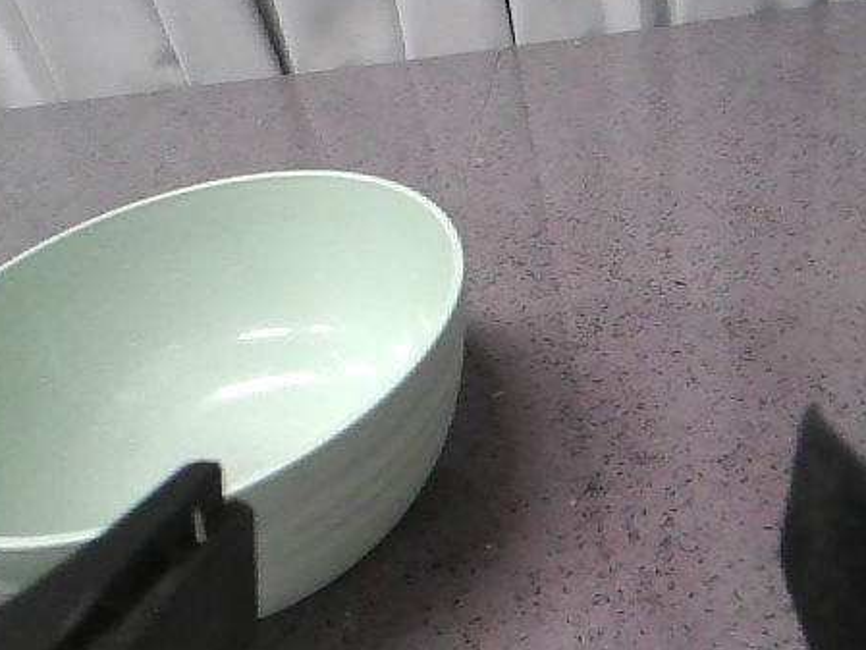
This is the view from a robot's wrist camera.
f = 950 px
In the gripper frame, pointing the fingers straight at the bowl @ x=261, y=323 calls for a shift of 10.7 cm left and 10.1 cm down.
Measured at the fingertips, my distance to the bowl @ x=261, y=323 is 31.9 cm.
